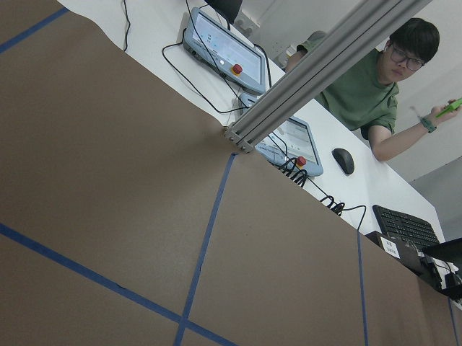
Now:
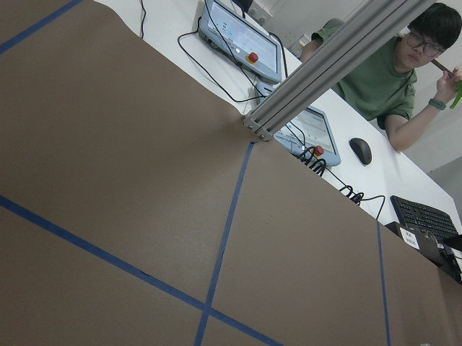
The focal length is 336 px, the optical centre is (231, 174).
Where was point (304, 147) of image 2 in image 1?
[287, 157]
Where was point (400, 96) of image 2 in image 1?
[383, 107]
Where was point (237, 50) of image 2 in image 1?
[222, 62]
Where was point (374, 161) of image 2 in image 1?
[357, 171]
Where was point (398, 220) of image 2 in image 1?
[380, 229]
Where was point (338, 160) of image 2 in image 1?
[321, 170]
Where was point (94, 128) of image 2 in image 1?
[73, 141]
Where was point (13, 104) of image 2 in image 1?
out of view
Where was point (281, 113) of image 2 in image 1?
[262, 125]
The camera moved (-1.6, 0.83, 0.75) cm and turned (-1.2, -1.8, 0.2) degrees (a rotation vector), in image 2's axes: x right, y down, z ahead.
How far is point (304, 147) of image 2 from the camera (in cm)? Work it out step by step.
Match in image 1: (287, 157)
Lens distortion: small
Corrected for the turn = (287, 157) rotated by (1.2, 1.8, -0.2) degrees = (298, 150)
Parallax in x = 298 - 304 = -6 px, too small to triangulate
Estimated depth ≈ 93.0 cm
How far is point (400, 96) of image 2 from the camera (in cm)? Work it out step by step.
Match in image 1: (383, 107)
Lens distortion: small
Corrected for the turn = (383, 107) rotated by (1.2, 1.8, -0.2) degrees = (396, 98)
Parallax in x = 396 - 400 = -4 px, too small to triangulate
Estimated depth ≈ 150.2 cm
